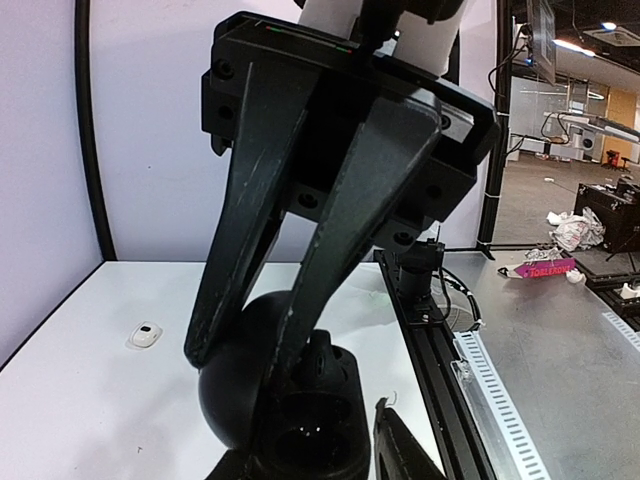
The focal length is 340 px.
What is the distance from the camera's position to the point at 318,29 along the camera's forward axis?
10.3cm

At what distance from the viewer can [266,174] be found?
76mm

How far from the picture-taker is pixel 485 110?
3.93 inches

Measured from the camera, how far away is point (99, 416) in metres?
0.369

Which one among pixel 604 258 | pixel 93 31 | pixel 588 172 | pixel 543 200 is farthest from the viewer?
pixel 588 172

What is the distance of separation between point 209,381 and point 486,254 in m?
0.871

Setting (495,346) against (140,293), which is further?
(140,293)

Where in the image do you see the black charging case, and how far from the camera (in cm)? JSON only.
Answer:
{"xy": [314, 424], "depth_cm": 7.0}

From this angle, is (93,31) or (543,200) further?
(543,200)

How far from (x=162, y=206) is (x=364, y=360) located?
24.40 inches

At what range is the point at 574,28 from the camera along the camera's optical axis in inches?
131.66

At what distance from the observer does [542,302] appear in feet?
1.947

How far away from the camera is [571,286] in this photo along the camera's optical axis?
63.3 centimetres

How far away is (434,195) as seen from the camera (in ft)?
0.404

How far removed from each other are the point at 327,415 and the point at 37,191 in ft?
2.600

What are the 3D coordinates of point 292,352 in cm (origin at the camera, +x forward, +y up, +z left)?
(7.4, -2.5, 0.5)

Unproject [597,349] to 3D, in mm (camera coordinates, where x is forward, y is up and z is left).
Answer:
(441, -192, -506)

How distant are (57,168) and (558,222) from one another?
151.27 inches

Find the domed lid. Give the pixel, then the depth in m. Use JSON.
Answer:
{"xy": [228, 395], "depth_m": 0.064}
